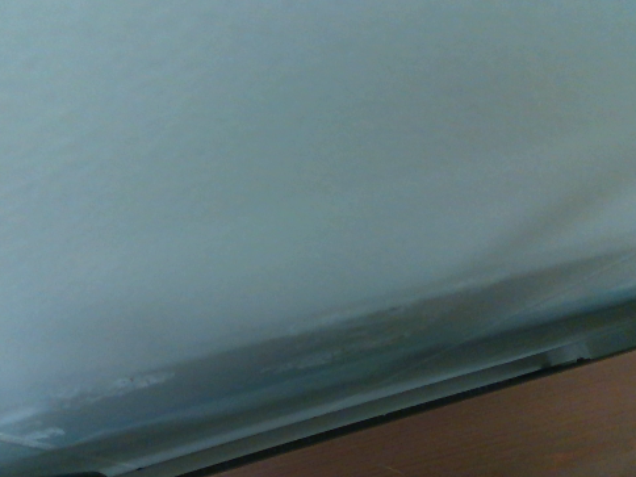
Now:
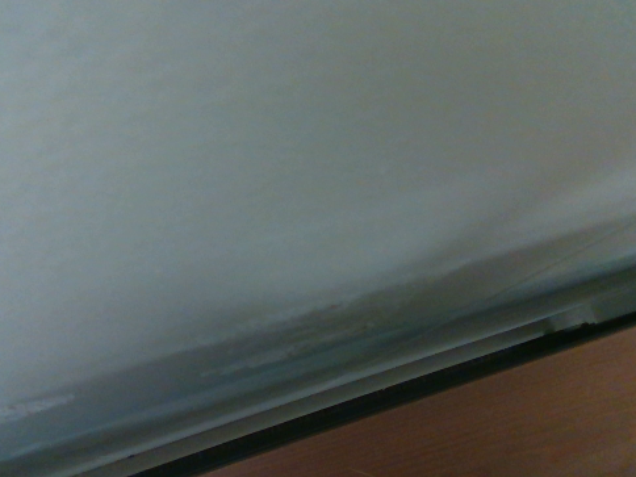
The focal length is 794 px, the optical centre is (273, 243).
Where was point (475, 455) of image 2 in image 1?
[493, 458]
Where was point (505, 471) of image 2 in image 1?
[519, 473]
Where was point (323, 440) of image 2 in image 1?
[359, 438]
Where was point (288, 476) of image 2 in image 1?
[326, 469]
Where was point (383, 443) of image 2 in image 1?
[411, 443]
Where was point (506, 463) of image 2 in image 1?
[520, 466]
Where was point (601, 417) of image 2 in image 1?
[605, 429]
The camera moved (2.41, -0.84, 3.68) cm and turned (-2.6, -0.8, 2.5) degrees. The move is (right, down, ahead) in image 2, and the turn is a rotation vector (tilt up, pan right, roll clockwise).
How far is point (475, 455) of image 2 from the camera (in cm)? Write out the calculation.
Match in image 1: (493, 458)
Lens distortion: small
With the camera's turn undone = (493, 458) rotated by (2.6, 0.8, -2.5) degrees = (511, 411)
Shift in y = 411 − 455 = -44 px
Pixels from centre = 411 − 243 = 168 px
Depth = (focal length × move down − pixels from centre × move ahead) ÷ shift = (794 × (-0.84) − 168 × 3.68) ÷ (-44) = (-666.96 − 618.24) ÷ (-44) = -1285.2 ÷ (-44) = 29.2 cm
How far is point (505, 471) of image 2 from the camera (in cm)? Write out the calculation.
Match in image 1: (519, 473)
Lens distortion: small
With the camera's turn undone = (519, 473) rotated by (2.6, 0.8, -2.5) degrees = (537, 424)
Shift in y = 424 − 471 = -47 px
Pixels from centre = 424 − 243 = 181 px
Depth = (focal length × move down − pixels from centre × move ahead) ÷ shift = (794 × (-0.84) − 181 × 3.68) ÷ (-47) = (-666.96 − 666.08) ÷ (-47) = -1333.04 ÷ (-47) = 28.4 cm
